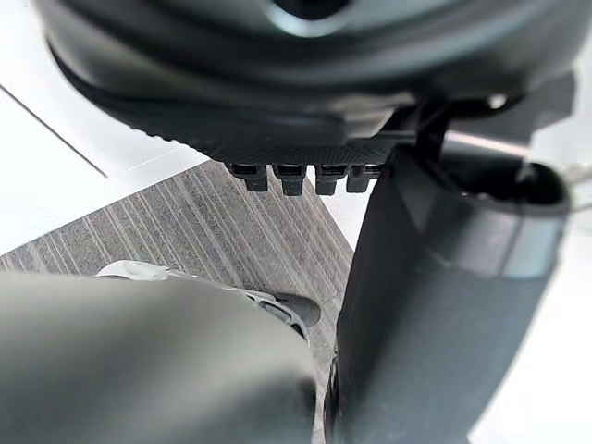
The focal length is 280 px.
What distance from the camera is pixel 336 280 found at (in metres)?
0.67

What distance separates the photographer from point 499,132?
0.05m

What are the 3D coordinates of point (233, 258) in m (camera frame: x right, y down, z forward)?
(-0.177, 0.054, 0.640)

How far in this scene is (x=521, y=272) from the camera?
4.3cm

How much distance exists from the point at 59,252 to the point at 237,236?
0.37 m

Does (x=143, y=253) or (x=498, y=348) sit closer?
(x=498, y=348)

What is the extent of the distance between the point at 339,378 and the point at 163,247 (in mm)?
642

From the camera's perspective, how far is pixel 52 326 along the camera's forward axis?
0.228ft

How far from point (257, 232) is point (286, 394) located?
0.59m

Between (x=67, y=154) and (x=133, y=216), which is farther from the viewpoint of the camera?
(x=133, y=216)

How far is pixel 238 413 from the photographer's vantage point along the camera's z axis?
2.76 inches

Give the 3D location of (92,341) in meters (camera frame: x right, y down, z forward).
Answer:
(-0.055, 0.027, 0.069)

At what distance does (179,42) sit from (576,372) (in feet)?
1.48

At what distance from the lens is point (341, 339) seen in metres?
0.07

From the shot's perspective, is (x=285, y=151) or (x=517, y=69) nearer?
(x=517, y=69)

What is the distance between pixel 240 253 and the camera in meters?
0.64

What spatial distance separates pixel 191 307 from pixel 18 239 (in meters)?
0.70

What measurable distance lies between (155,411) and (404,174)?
7.3 centimetres

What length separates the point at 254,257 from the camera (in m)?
0.65

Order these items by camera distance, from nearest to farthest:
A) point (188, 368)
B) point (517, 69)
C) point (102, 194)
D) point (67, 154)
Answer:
point (517, 69), point (188, 368), point (67, 154), point (102, 194)

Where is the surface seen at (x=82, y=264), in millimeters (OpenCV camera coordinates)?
(-482, 62, 587)

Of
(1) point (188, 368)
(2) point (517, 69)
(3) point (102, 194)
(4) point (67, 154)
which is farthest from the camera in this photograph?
(3) point (102, 194)

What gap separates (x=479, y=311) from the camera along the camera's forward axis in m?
0.05
